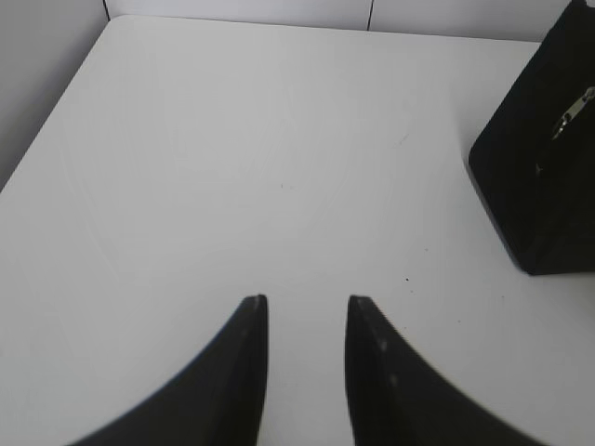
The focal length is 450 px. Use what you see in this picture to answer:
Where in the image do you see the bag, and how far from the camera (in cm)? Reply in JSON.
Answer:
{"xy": [544, 186], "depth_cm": 37.8}

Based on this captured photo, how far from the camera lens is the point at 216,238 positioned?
42.6cm

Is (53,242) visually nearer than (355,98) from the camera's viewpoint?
Yes

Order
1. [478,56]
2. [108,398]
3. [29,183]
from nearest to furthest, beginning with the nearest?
[108,398] < [29,183] < [478,56]

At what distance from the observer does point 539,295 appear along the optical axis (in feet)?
1.353

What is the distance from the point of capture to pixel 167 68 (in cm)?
60.4

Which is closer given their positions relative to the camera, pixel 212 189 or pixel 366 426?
pixel 366 426

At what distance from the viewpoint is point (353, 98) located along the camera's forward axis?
58.6cm

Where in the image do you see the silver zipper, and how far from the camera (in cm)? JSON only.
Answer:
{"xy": [574, 113], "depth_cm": 34.4}

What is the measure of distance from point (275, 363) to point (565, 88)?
305 mm

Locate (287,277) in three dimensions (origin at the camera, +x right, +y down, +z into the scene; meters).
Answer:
(-0.011, 0.060, 0.405)

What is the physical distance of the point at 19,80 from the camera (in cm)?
48.9

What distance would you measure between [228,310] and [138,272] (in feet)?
0.287

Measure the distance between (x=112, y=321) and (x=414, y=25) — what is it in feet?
1.958

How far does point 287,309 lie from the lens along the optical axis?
38.4cm

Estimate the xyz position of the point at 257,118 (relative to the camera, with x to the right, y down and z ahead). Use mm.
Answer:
(-51, -110, 547)

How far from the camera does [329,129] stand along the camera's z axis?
0.544 m

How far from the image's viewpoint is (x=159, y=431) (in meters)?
0.064

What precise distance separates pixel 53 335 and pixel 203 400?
0.329m
